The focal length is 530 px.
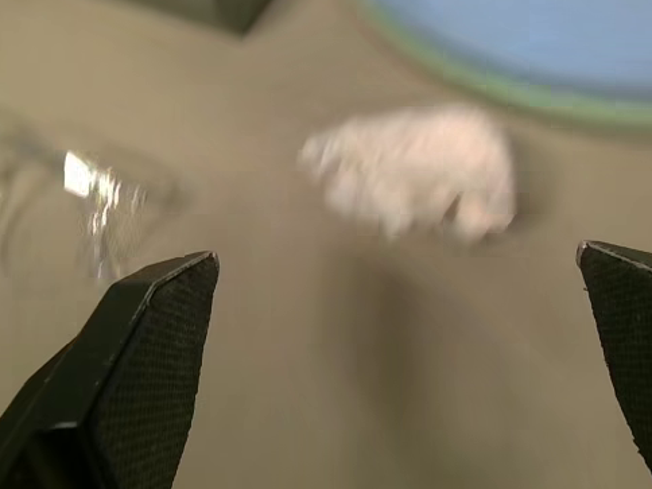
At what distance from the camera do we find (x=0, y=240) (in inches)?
7.35

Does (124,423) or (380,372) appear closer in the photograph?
(124,423)

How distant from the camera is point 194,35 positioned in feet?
0.68

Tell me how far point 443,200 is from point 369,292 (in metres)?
0.03

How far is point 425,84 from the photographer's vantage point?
166 millimetres

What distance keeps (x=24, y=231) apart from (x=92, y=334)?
0.14 meters

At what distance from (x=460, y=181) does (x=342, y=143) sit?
3.8 centimetres

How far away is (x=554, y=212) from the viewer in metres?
0.13

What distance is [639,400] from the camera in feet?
0.26

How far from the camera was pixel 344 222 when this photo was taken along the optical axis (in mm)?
152

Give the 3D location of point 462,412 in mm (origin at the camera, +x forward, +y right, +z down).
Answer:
(110, 29, 35)

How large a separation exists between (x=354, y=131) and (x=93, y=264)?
0.302 feet

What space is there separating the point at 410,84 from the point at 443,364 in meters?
0.09

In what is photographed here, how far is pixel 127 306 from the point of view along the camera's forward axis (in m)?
0.07

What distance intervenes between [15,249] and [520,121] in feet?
0.55

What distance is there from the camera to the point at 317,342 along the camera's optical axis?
0.442 feet

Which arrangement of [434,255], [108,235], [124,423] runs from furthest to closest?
1. [108,235]
2. [434,255]
3. [124,423]

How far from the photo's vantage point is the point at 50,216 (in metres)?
0.19

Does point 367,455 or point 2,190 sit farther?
point 2,190

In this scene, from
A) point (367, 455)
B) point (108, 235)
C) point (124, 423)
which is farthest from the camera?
point (108, 235)

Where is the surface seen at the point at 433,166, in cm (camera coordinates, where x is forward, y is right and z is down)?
(14.3, 2.9, -2.1)

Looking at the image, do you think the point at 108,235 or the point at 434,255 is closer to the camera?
the point at 434,255

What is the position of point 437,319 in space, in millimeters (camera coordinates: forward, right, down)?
(130, 28, 19)
